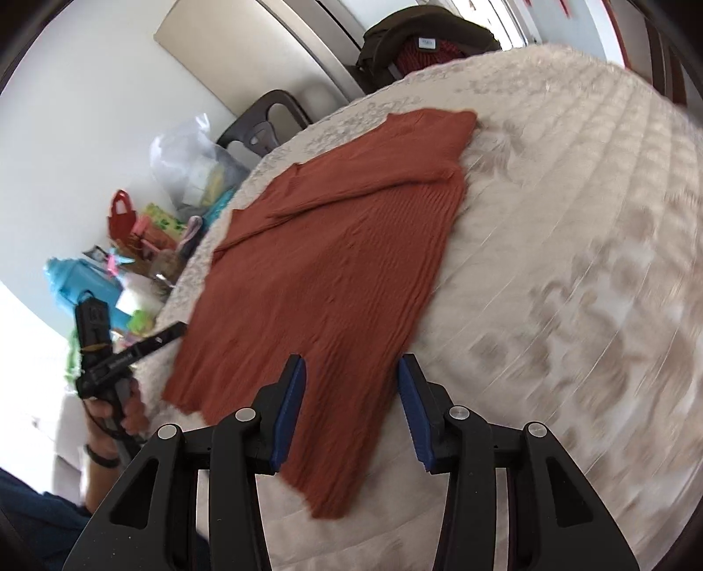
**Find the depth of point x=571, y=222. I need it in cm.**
Close to 11.0 centimeters.

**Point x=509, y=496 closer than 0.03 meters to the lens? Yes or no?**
No.

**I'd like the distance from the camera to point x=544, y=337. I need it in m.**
I'd estimate 0.095 meters.

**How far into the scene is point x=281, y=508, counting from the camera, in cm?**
Roughly 11.7 centimeters from the viewpoint.

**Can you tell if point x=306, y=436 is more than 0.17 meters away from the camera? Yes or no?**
No.

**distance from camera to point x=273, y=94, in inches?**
Somewhere near 27.6 inches.

